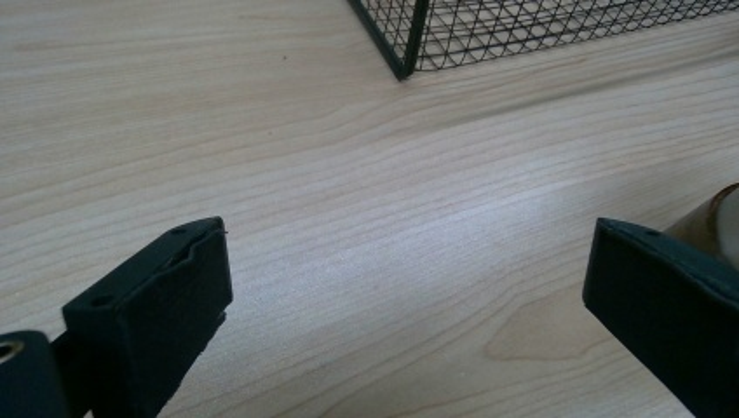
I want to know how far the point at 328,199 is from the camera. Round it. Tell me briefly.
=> Looks like 0.16 metres.
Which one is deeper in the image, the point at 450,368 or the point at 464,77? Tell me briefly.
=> The point at 464,77.
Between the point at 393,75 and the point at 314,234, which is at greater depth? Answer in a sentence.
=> I'd go with the point at 393,75.
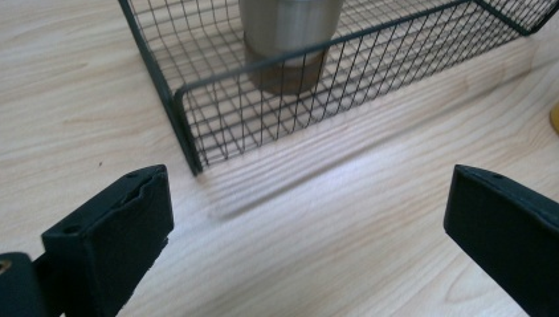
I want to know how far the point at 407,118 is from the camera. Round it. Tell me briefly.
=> Looks like 0.23 metres.
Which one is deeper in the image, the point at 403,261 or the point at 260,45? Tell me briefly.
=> The point at 260,45.
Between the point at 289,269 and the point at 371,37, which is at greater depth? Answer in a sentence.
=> I'd go with the point at 371,37.
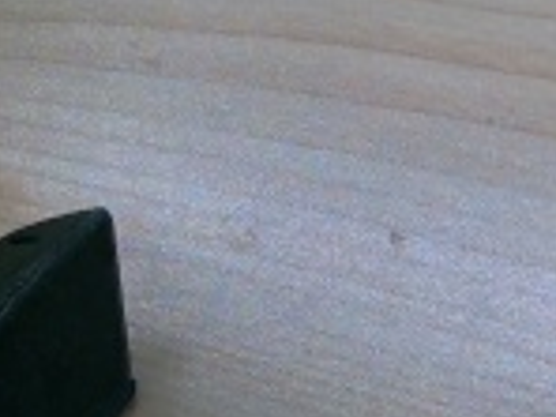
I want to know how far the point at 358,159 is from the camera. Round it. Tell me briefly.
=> Looks like 0.11 metres.
